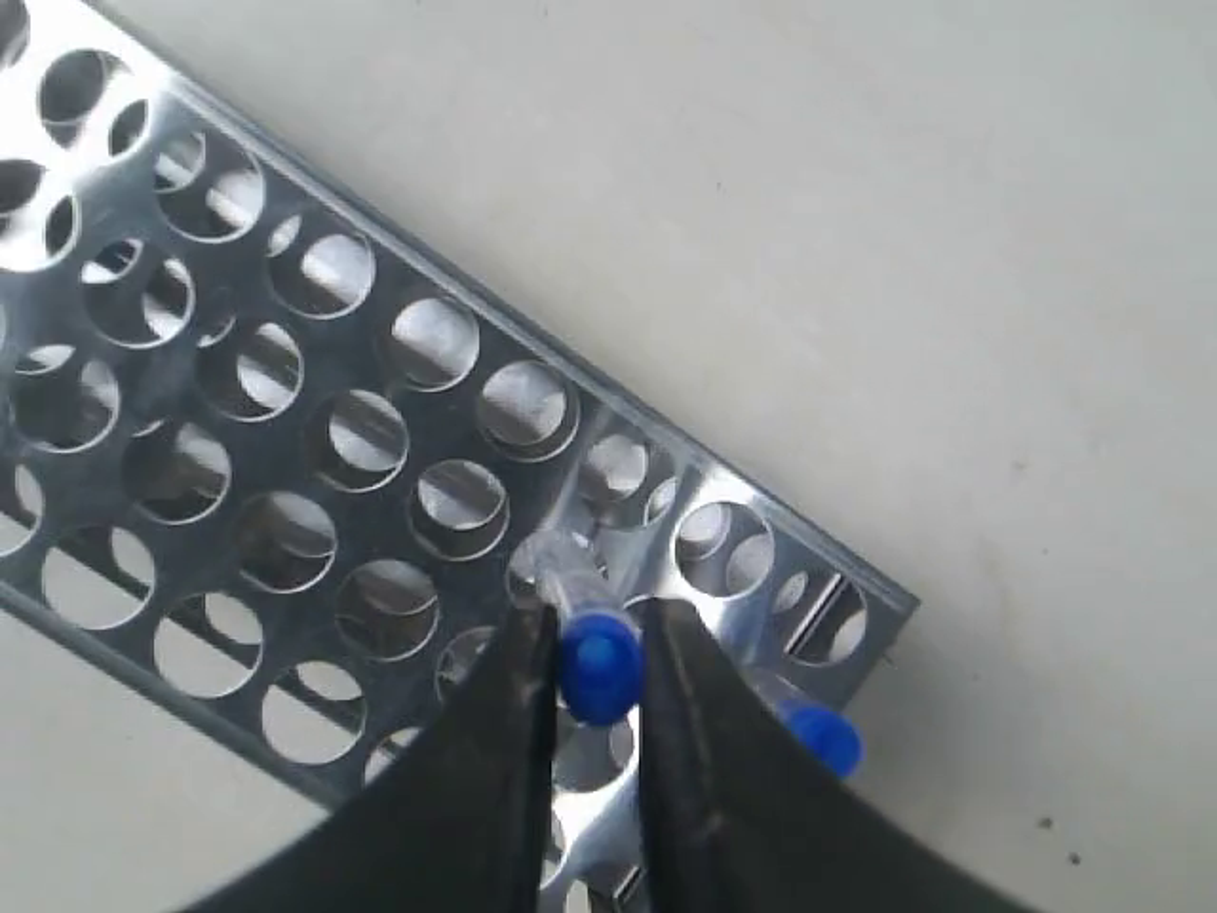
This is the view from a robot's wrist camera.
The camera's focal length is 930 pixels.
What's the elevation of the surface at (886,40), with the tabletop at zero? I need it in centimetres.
0.0 centimeters

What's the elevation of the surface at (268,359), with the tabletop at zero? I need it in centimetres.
7.9 centimeters

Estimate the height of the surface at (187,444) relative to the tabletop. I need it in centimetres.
7.9 centimeters

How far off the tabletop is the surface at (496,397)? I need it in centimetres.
7.9 centimeters

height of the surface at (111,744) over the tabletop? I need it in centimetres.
0.0 centimeters

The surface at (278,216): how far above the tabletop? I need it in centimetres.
8.3 centimeters

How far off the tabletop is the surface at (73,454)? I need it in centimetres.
8.3 centimeters

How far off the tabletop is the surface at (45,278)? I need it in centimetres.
8.2 centimeters

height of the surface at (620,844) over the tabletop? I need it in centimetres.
8.4 centimeters

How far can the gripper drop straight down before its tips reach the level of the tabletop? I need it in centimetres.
16.5 centimeters

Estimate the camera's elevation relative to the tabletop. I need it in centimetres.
28.2 centimeters

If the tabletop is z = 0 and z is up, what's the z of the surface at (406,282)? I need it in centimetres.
8.3 centimeters

